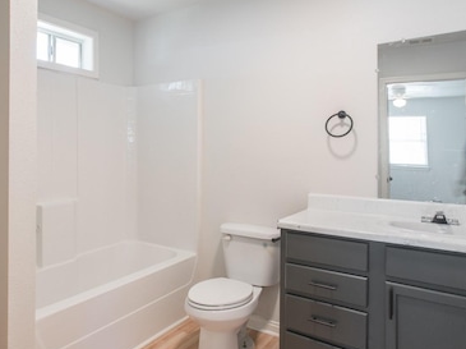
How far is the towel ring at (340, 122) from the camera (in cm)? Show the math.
Edges: (324, 124), (353, 124)
Actual span ≈ 19.2 cm
Apparent span = 353 - 324 = 29 px
Focal length ≈ 350 px
Depth = focal length × actual span / apparent span = 350 × 19.2 / 29 = 231.7 cm
